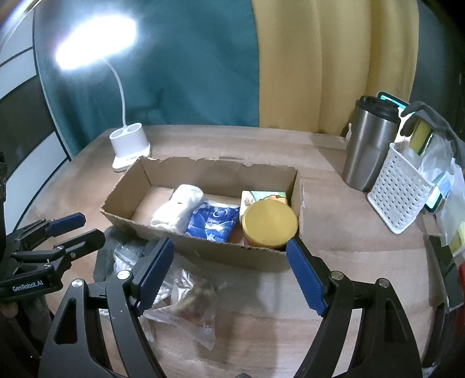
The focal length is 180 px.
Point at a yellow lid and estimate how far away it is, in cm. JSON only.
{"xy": [268, 221], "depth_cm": 17.4}
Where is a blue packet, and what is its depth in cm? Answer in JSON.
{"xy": [212, 222], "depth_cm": 23.4}
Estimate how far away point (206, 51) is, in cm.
32.7
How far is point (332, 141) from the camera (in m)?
0.406
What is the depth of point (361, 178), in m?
0.258
